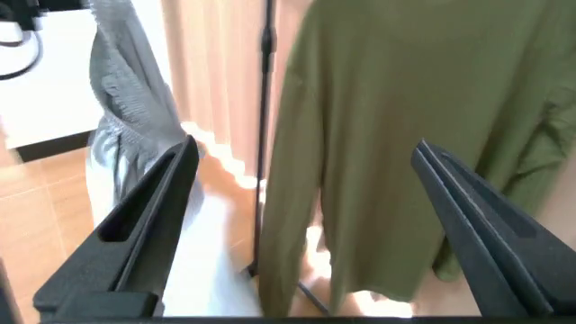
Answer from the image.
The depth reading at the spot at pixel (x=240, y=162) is 128 centimetres.
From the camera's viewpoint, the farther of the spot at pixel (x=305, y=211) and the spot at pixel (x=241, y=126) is the spot at pixel (x=241, y=126).
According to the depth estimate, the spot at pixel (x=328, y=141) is 45 centimetres from the camera.
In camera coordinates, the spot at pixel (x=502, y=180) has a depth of 44 centimetres.
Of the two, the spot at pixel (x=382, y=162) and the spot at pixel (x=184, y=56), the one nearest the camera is the spot at pixel (x=382, y=162).
